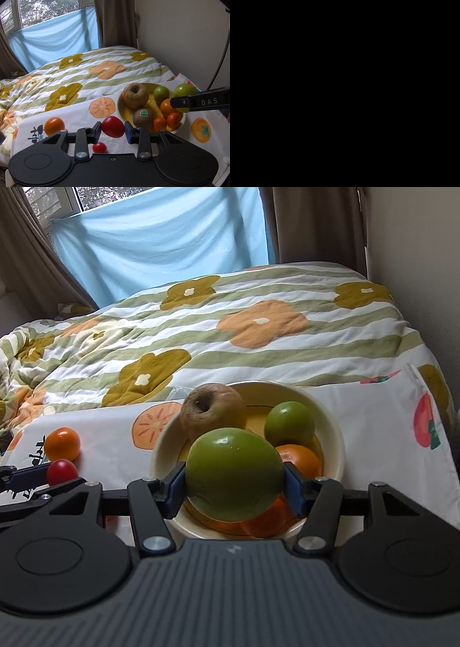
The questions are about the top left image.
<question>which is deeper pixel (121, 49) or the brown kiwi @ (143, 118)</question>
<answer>pixel (121, 49)</answer>
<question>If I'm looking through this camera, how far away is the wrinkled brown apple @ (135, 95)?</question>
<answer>0.271 m</answer>
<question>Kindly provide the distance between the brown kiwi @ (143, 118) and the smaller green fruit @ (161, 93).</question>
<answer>0.107 m</answer>
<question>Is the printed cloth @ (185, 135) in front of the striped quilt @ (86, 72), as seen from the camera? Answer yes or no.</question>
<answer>yes</answer>
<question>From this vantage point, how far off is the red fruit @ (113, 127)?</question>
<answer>0.138 m</answer>
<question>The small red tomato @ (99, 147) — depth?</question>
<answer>0.220 m</answer>
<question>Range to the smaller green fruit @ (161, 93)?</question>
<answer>0.291 m</answer>
